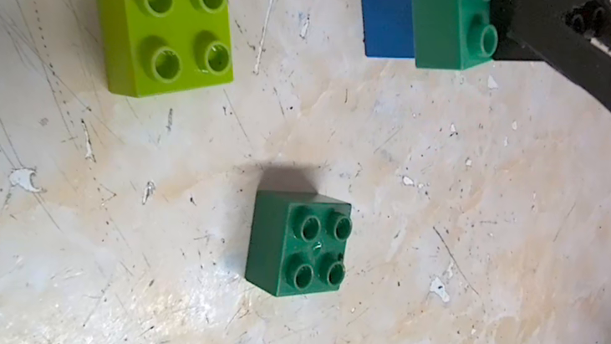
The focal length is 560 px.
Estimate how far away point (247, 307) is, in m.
0.209
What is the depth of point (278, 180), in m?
0.210
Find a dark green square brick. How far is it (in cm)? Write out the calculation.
Position in the image: (299, 241)
Edges: (289, 296), (306, 193)
Span in the image = sqrt((306 - 289)^2 + (296 - 193)^2) = 104 px
Actual span ≈ 3.4 cm
Distance = focal length * actual span / span in the image = 560 * 3.4 / 104 = 18.3 cm
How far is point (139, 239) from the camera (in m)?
0.176
